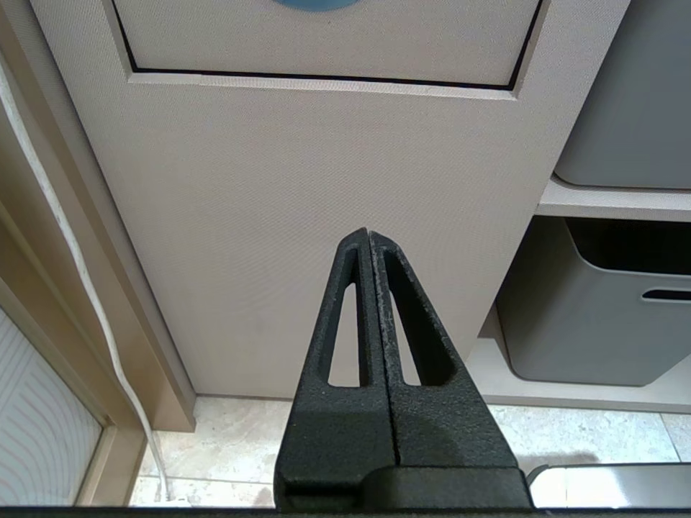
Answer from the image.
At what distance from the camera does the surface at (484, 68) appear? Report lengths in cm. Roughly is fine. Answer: Roughly 37 cm.
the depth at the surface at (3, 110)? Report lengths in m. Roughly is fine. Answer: Roughly 0.33 m.
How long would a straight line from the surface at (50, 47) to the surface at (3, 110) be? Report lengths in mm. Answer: Roughly 59 mm.
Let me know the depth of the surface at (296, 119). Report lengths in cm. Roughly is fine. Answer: Roughly 39 cm.
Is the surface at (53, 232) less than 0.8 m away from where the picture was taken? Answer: Yes.
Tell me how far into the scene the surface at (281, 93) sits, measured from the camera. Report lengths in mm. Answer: Roughly 371 mm.
